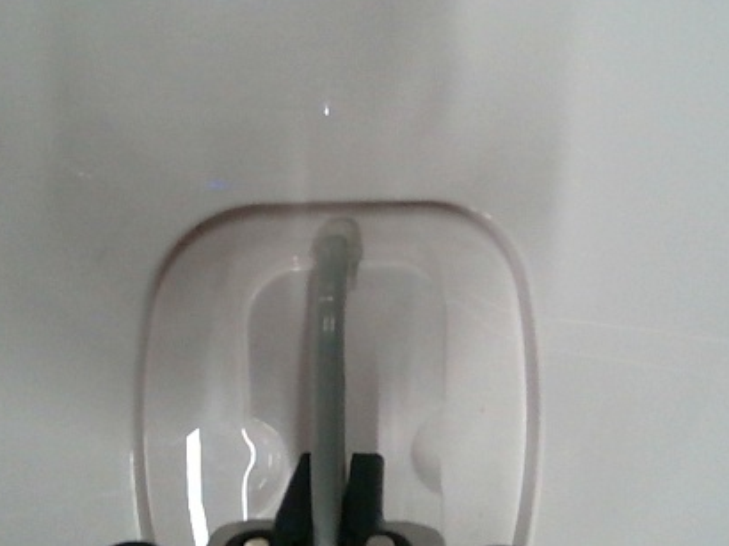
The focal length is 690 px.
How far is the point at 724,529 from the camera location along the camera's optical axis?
0.19 metres

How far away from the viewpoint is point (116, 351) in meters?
0.16

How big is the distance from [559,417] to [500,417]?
16mm

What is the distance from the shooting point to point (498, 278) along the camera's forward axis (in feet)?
0.56

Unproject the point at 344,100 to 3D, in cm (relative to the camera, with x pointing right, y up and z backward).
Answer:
(-0.5, 3.9, -15.5)

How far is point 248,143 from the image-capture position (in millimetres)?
155

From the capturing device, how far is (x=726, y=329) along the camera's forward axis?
17.4 centimetres

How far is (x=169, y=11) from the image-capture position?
0.14 meters

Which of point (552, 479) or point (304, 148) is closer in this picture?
point (304, 148)

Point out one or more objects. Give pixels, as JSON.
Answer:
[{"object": "clear handle", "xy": [329, 340]}]

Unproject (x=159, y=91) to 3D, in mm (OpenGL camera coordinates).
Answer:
(-44, 39, -149)

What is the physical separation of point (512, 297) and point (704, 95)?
66 mm

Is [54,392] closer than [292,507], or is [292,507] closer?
[292,507]

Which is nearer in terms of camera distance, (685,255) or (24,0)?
(24,0)

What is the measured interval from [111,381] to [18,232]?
0.04m

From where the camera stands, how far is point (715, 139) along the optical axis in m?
0.16

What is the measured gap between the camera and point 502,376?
173mm
